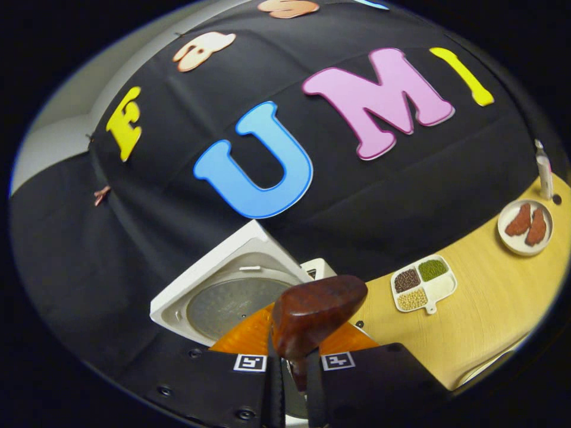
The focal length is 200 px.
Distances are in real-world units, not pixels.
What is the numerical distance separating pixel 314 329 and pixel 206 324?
0.774ft

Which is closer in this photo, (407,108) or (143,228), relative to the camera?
(407,108)

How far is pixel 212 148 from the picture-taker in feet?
1.507

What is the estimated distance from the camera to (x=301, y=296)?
0.214 feet

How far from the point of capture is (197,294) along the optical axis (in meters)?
0.190

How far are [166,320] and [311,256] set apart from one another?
17.66 inches

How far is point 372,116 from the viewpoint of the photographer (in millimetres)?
375

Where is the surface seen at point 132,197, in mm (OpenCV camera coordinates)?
(-520, -69, 485)

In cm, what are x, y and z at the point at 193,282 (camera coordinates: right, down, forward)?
(-10.0, 8.3, 17.5)

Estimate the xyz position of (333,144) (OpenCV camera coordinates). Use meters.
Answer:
(0.115, -0.194, 0.425)

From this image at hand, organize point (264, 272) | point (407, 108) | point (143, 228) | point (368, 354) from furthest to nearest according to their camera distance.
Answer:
point (143, 228), point (407, 108), point (264, 272), point (368, 354)

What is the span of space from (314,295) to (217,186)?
1.611 feet

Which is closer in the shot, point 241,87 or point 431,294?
point 431,294

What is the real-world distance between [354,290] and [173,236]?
24.49 inches

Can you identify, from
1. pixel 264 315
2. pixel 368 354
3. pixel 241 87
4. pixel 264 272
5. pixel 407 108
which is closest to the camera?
pixel 368 354

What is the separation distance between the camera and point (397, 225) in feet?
1.545

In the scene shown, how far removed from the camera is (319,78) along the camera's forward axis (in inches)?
13.97

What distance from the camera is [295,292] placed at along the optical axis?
0.068 metres

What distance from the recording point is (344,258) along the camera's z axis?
21.59 inches

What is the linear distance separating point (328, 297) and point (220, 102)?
1.798 feet

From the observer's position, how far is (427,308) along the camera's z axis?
10.75 inches

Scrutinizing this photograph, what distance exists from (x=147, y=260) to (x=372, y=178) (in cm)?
81.2

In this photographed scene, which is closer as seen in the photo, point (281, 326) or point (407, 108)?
point (281, 326)
